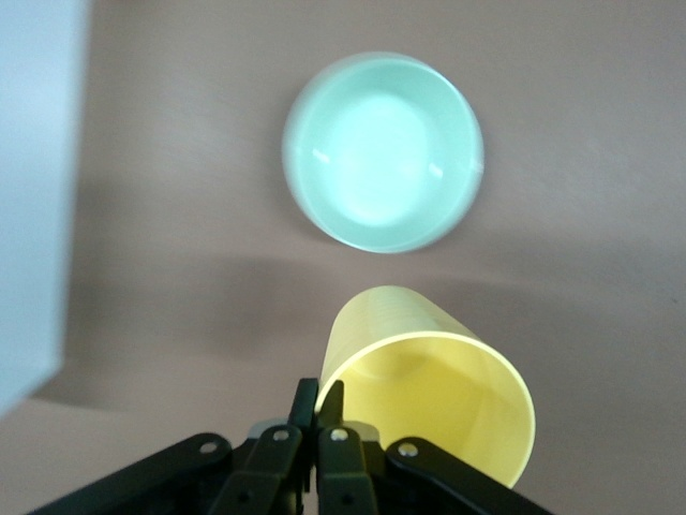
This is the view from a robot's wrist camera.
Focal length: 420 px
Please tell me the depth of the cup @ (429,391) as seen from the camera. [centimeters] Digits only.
20.6
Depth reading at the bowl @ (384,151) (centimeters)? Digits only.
30.4
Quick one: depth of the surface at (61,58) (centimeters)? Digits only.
28.9
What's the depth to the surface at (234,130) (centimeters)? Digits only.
30.4
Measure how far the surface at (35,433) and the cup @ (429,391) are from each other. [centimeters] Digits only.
34.4
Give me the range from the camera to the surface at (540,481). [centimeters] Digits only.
35.5
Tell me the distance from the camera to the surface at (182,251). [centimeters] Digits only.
32.0
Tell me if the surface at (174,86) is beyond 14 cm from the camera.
yes
